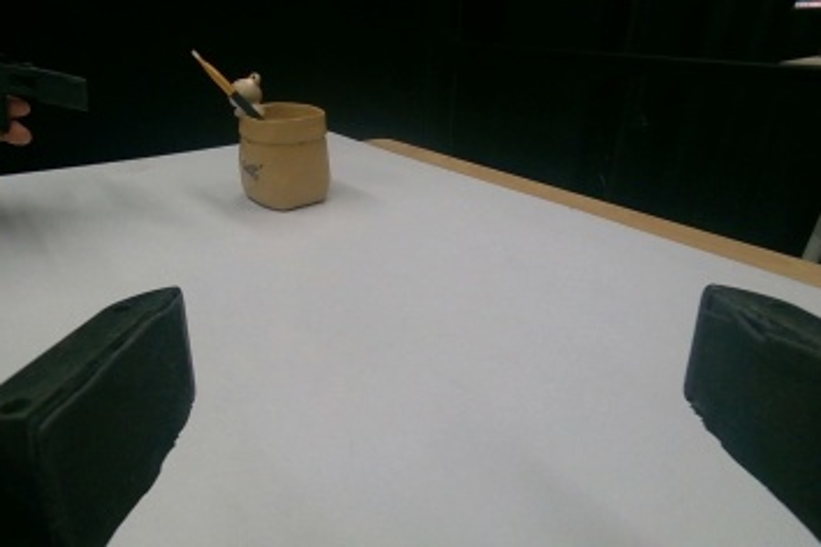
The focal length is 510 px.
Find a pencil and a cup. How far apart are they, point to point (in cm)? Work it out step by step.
Pencil: at (233, 96), depth: about 41.0 cm
Cup: at (284, 163), depth: about 41.4 cm
Difference in the image plane: about 6.8 cm
Depth difference = 41.4 - 41.0 = 0.4 cm
Total distance = sqrt(difference in the image plane^2 + depth difference^2) = sqrt(6.8^2 + 0.4^2) = 6.8 cm
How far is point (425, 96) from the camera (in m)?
1.51
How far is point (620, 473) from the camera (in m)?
0.19
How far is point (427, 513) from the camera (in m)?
0.17
